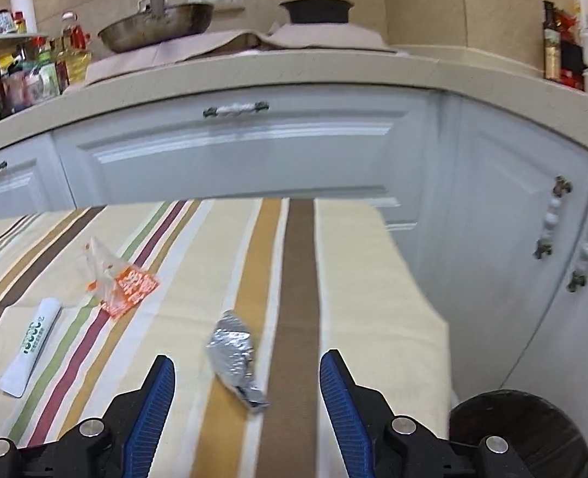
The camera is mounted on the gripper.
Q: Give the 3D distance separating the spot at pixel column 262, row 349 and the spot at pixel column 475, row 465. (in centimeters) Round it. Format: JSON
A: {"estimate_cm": 15}
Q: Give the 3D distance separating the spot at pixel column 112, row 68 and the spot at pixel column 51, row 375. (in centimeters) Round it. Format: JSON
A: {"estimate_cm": 72}
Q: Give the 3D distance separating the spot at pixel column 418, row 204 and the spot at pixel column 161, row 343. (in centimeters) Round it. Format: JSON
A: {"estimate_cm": 67}
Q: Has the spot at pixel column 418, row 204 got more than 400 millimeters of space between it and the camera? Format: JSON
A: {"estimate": true}
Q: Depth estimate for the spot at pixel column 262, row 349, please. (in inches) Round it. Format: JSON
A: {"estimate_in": 8}
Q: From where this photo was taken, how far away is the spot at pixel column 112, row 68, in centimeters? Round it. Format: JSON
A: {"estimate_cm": 63}
